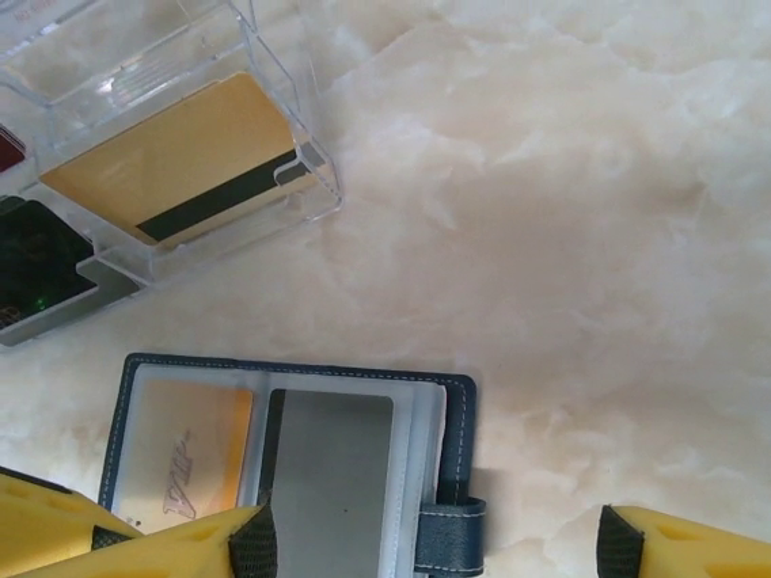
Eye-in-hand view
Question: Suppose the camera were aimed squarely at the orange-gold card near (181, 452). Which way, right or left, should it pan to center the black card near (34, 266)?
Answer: left

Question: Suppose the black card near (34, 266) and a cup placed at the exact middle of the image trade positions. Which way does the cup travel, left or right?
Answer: left

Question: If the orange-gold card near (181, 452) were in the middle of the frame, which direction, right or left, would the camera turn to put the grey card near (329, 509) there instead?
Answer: right

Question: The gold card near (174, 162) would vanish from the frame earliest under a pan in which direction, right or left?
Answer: right

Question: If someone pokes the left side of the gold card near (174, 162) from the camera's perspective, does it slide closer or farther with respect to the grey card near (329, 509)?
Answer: closer

